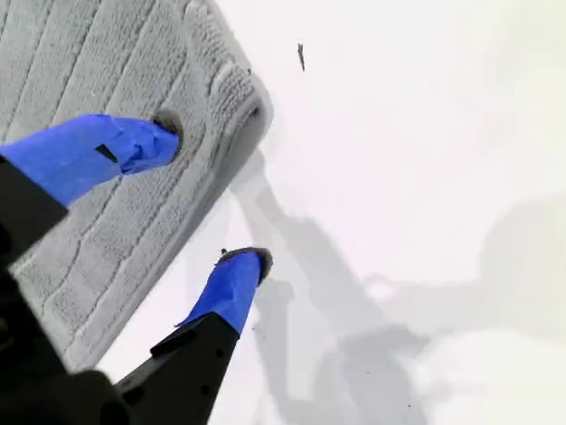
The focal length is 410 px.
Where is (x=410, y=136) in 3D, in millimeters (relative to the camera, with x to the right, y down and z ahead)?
(43, -26, 139)

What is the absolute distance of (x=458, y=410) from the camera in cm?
14.5

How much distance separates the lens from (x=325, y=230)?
156mm

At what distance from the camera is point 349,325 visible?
157 mm

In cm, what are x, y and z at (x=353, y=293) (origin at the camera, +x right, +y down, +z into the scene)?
(2.7, 3.1, 15.4)

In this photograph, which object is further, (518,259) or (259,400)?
(259,400)

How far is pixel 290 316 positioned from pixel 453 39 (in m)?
0.115

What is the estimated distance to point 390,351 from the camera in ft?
0.500

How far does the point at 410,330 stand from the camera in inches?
5.82

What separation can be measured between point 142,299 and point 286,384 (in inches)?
3.30

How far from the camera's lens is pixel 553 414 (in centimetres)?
13.1

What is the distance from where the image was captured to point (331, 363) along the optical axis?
6.38 inches

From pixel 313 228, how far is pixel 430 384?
0.231 ft

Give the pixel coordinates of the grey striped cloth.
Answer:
(83, 68)

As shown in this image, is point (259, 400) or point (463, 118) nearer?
point (463, 118)

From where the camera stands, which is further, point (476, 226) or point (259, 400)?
point (259, 400)

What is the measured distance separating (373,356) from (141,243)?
0.380 ft

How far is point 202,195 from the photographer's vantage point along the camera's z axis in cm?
17.5
